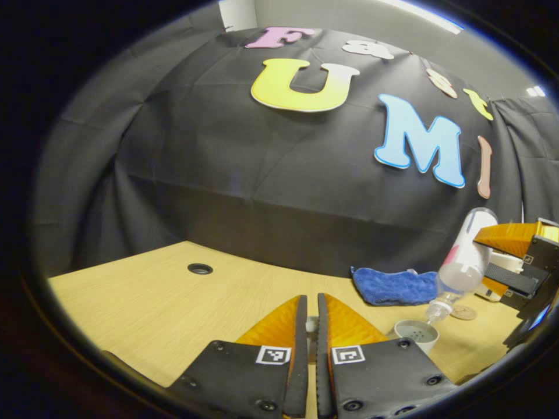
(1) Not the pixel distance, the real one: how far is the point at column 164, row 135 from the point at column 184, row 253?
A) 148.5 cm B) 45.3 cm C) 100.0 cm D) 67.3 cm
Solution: B
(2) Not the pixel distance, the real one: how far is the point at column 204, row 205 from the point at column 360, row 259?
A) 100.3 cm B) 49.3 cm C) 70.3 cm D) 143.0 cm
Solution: B
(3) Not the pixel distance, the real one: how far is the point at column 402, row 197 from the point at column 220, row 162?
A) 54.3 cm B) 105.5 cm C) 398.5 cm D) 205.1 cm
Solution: A
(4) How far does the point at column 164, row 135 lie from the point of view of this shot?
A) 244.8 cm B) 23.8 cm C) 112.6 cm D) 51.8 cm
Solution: D
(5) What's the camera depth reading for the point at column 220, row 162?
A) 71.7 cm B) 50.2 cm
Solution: B
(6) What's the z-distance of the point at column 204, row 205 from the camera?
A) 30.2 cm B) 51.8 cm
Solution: B
